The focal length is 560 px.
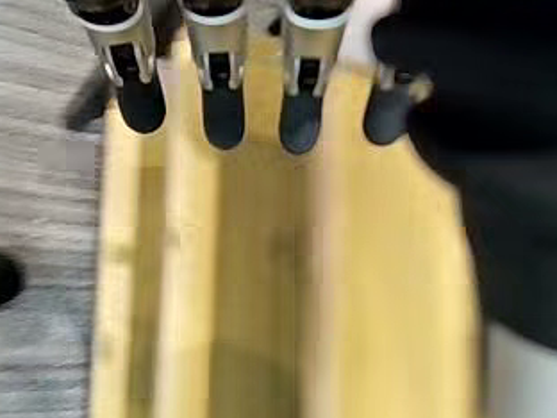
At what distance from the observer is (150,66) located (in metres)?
0.15

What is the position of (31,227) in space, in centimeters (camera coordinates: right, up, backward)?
(-24.7, -2.0, -57.2)

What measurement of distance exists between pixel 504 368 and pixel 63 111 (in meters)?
0.59

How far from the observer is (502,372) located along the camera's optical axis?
6.8cm

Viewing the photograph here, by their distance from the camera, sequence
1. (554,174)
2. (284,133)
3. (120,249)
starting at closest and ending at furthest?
(554,174) < (284,133) < (120,249)

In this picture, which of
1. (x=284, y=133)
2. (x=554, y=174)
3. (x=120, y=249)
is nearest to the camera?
(x=554, y=174)

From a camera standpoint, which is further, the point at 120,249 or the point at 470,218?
the point at 120,249

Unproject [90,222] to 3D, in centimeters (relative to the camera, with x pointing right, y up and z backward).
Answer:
(-19.8, -1.5, -59.8)

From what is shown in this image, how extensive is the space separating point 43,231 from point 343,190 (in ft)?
1.50

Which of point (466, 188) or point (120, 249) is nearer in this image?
point (466, 188)

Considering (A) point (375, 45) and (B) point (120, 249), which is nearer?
(A) point (375, 45)

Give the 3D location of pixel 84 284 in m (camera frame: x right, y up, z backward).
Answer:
(-0.202, -0.080, -0.591)

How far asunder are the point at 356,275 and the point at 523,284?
5.73 inches

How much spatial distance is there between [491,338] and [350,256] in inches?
5.36

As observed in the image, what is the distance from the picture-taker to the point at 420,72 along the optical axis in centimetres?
6.3

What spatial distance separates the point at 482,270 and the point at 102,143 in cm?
58.8

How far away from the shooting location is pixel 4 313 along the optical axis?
0.56 m

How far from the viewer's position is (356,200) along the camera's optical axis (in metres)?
0.21

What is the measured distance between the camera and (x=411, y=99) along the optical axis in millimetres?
126

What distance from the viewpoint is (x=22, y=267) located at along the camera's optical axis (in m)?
0.57

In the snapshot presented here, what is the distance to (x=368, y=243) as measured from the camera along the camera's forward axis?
208 mm

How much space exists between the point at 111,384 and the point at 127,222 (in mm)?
155

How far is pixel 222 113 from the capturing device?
0.17 m
